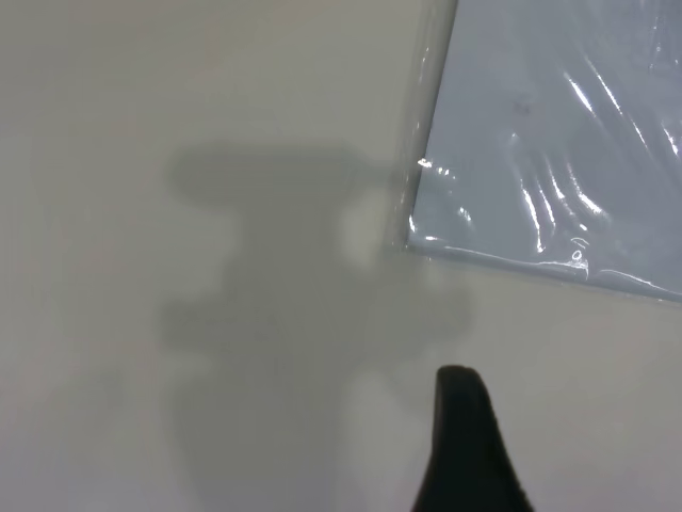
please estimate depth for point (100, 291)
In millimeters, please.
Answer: 331mm
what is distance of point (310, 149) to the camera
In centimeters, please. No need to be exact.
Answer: 34cm
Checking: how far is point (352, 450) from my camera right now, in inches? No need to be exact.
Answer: 14in
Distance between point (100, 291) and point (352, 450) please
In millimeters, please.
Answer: 155mm
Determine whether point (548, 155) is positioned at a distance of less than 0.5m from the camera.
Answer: yes
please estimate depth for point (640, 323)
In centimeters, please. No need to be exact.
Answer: 36cm
